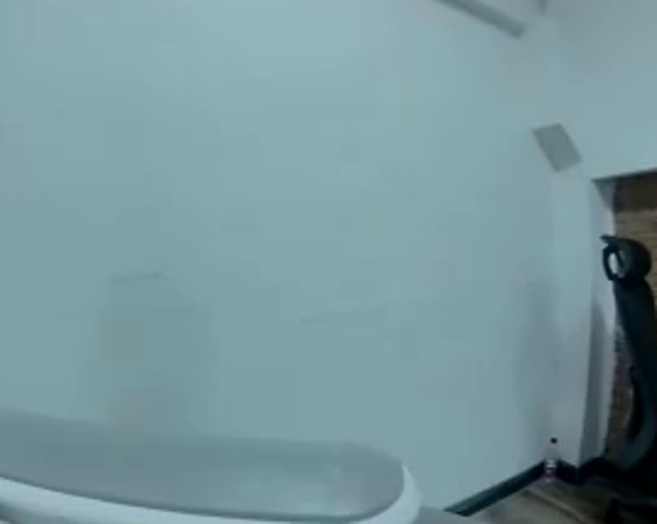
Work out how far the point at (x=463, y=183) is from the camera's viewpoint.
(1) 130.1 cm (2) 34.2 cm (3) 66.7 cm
1
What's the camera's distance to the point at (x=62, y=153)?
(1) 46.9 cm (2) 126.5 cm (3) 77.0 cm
3
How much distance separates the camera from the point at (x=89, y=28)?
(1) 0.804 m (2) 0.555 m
1
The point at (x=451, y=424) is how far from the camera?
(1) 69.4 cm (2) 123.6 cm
2
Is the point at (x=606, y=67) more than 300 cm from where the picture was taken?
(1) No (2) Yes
1
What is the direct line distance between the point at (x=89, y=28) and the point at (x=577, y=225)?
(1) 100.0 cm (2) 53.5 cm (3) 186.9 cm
3
